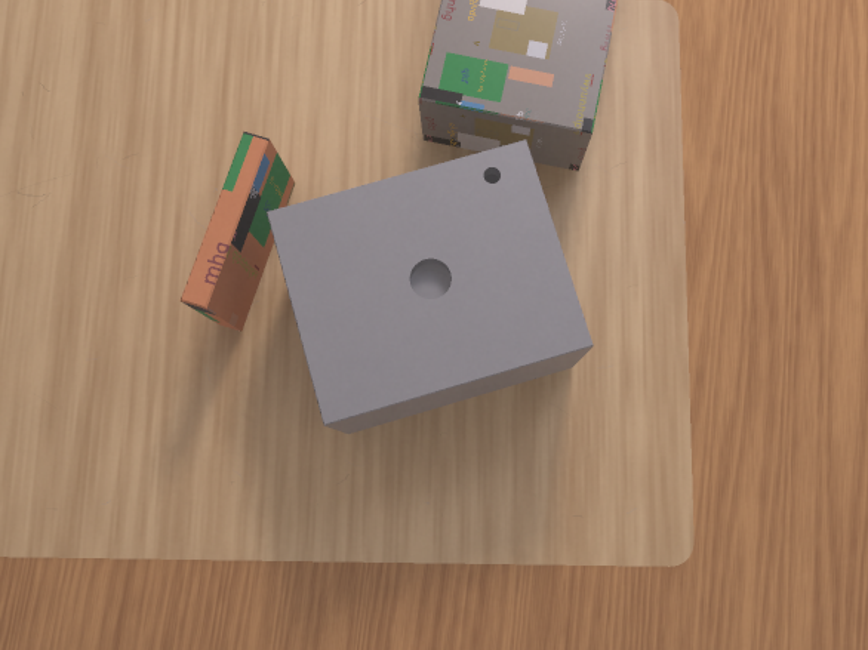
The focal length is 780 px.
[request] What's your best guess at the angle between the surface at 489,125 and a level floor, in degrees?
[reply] 90°.
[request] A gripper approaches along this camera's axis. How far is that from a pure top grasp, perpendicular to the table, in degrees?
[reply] 11°.
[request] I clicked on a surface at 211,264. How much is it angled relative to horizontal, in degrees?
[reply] 1°.
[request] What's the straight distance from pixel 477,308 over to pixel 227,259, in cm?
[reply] 11 centimetres.
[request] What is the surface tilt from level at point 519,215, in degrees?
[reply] 0°.
